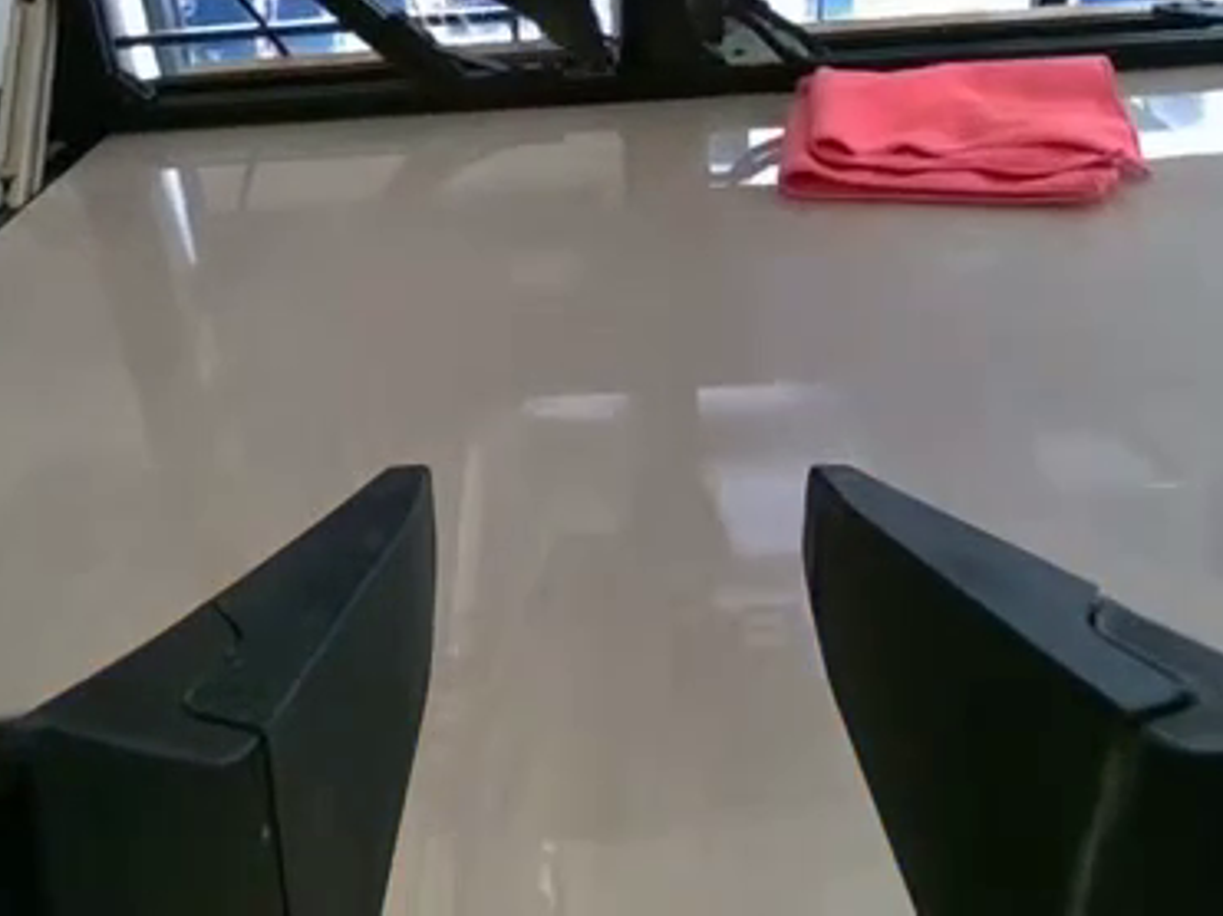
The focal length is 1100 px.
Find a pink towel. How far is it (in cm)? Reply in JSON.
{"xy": [997, 130], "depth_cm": 52.8}
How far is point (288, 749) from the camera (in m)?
0.063
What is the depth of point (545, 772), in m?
0.239
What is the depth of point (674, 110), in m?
0.629
